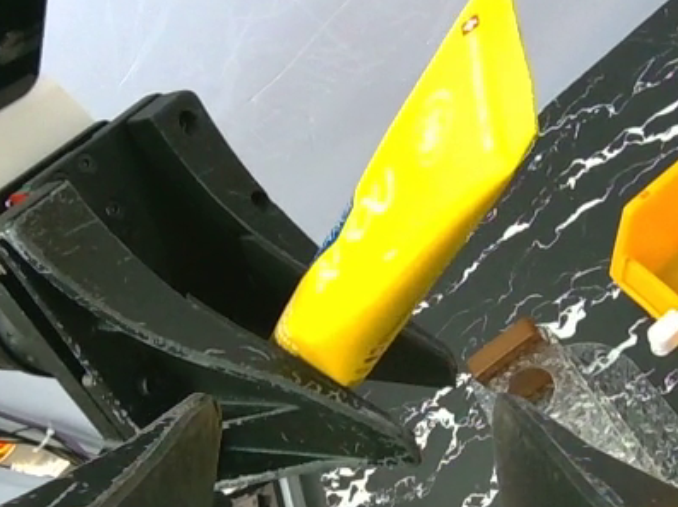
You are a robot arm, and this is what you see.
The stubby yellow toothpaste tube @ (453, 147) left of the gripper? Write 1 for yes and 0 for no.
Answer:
0
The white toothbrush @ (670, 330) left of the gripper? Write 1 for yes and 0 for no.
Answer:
0
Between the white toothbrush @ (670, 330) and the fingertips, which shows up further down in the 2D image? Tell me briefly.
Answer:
In the 2D image, the fingertips appear further down.
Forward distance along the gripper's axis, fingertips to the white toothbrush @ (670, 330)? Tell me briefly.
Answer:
20.7 cm forward.
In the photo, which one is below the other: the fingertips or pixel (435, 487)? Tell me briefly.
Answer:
Pixel (435, 487) appears below the fingertips in the photo.
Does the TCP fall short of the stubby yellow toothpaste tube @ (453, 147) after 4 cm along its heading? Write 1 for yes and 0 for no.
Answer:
0
